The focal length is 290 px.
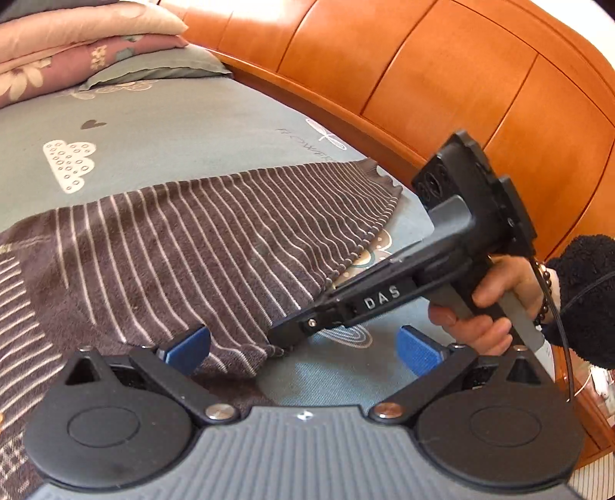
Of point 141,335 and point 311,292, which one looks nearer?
point 141,335

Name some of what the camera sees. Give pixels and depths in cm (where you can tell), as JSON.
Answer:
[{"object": "orange wooden headboard", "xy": [442, 76], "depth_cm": 44.0}, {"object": "grey-blue patterned bed sheet", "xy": [161, 130], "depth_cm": 35.5}, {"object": "pillow", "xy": [77, 50]}]

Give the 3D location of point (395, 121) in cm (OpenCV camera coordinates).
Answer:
(19.0, -29.3, 53.2)

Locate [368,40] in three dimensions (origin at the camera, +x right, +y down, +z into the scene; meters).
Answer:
(0.138, -0.482, 0.479)

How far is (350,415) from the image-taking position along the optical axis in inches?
2.39

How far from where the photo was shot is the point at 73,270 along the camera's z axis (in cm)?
16.7

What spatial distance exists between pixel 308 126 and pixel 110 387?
61.4 cm

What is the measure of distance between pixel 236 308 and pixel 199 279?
0.128 feet

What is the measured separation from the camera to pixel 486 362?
0.079m

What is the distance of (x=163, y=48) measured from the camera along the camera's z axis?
507mm

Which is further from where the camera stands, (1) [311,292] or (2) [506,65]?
(2) [506,65]

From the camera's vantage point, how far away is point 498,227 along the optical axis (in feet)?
0.456

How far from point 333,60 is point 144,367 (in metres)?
0.683

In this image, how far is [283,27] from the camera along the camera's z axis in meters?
0.552

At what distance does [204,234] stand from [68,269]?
0.129m

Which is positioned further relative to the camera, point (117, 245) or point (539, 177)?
point (539, 177)

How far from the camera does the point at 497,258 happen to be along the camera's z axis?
0.166m

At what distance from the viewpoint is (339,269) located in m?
0.300
